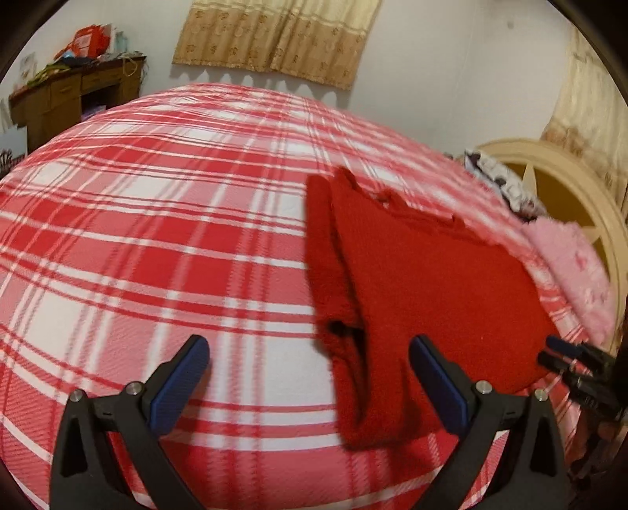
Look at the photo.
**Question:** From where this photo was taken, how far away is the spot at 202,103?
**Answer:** 47.1 cm

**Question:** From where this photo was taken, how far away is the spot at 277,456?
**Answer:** 8.8 cm

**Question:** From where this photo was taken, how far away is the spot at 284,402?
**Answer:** 10.9 cm

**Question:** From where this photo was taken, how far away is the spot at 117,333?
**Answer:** 10.0 cm

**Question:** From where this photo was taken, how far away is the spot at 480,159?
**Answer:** 97.7 cm

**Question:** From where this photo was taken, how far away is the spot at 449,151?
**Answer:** 162.8 cm

